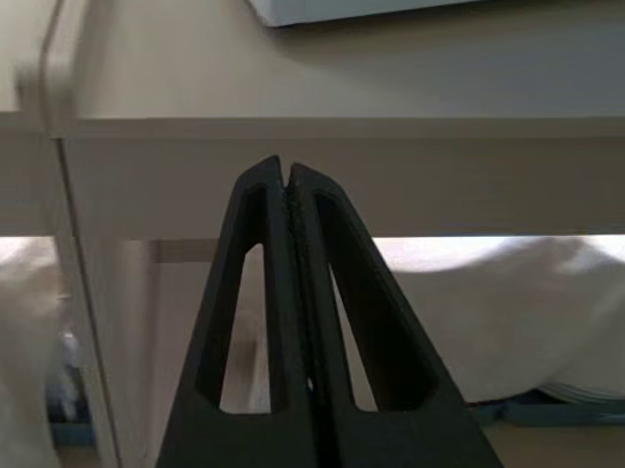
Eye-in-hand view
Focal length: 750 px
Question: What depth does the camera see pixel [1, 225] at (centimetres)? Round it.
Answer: 45

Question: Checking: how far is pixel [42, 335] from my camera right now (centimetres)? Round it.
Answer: 70

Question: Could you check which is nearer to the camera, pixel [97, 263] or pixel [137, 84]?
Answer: pixel [137, 84]

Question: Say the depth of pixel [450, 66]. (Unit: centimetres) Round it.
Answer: 46

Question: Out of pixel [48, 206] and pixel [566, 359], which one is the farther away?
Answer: pixel [566, 359]

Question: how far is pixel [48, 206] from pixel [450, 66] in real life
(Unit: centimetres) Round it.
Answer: 26

